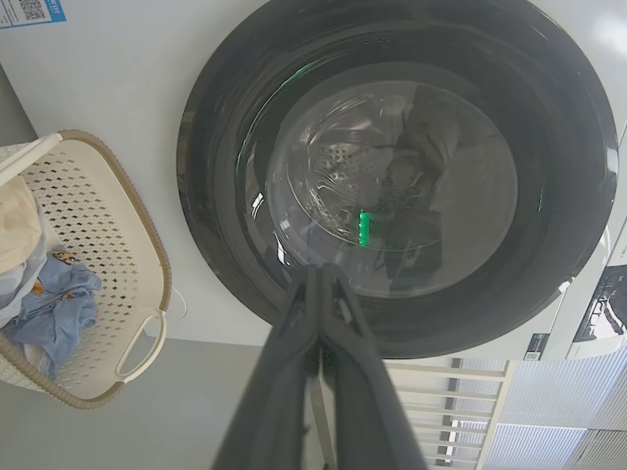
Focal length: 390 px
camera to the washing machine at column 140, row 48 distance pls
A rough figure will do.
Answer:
About 16 in.
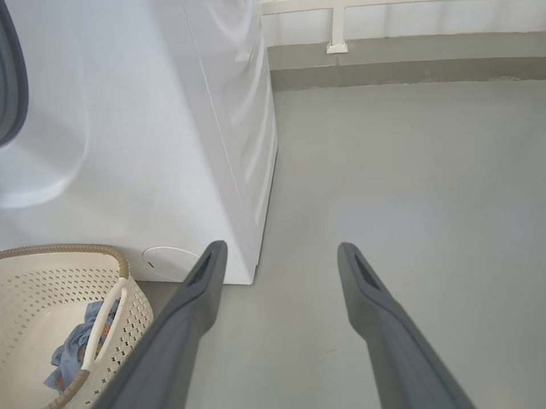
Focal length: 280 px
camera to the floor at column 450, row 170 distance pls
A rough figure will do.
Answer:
About 24 in.
